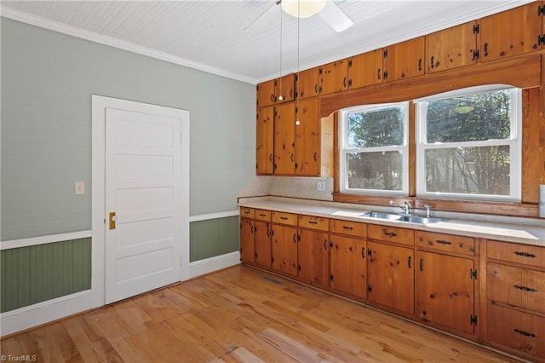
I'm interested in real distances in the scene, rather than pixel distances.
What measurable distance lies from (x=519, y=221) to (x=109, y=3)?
156 inches

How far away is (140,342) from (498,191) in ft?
11.3

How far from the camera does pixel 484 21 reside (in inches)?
102

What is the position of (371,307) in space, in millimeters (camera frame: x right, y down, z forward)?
(1012, 1281, 3039)

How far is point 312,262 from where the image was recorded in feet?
11.5

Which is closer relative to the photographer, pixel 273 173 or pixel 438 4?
pixel 438 4

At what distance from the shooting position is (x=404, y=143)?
3.38 meters

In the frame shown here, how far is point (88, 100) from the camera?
3000 millimetres

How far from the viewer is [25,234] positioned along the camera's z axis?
2.66 meters

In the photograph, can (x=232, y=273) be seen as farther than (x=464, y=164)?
Yes

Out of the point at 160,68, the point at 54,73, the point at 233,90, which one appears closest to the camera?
the point at 54,73

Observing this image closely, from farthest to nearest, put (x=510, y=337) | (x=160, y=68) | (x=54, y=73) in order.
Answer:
(x=160, y=68)
(x=54, y=73)
(x=510, y=337)

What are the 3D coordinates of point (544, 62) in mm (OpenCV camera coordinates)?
(2133, -931, 2336)

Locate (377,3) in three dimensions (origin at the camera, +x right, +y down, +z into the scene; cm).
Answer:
(87, -148, 248)

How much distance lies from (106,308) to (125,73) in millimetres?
2494

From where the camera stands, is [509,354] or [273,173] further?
[273,173]

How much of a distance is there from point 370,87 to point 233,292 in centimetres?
280

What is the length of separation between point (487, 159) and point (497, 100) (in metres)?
0.56

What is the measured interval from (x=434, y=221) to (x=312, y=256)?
136 centimetres

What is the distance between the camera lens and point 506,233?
7.43 feet

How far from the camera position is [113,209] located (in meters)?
3.17

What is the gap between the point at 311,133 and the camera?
389 centimetres

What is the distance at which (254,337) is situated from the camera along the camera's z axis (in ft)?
8.29
